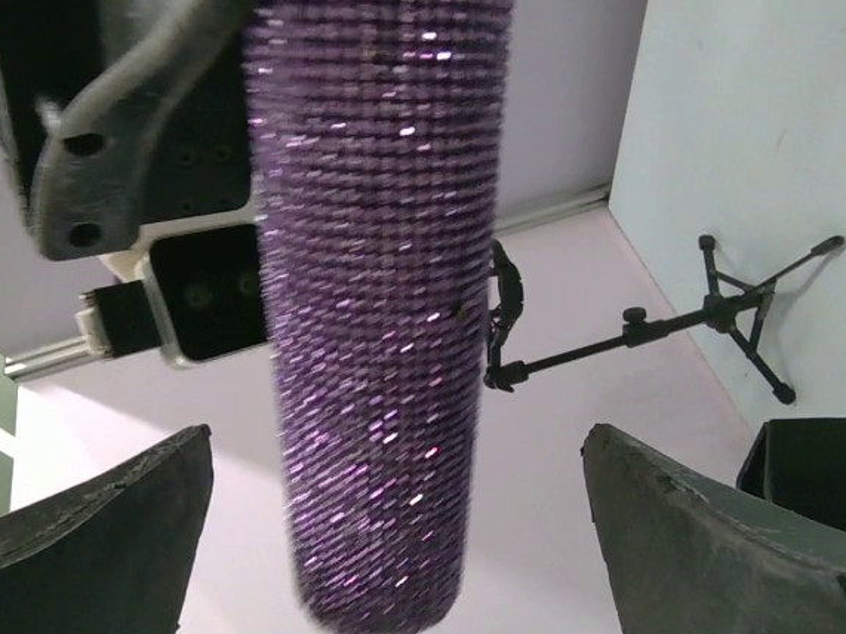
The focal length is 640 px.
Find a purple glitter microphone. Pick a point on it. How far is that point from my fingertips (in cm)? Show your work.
Where the fingertips would meet: at (397, 438), depth ≈ 14.9 cm
Purple glitter microphone: at (375, 74), depth ≈ 8.2 cm
Ahead = object depth - fingertip depth = 8.2 - 14.9 = -6.7 cm
Right of the fingertips ≈ -0.2 cm
Down from the fingertips ≈ -5.5 cm
Distance = √(ahead² + right² + down²) = √((-6.7)² + (-0.2)² + (-5.5)²) = 8.7 cm
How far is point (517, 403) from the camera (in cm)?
84.6
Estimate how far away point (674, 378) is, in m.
0.834
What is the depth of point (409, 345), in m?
0.099
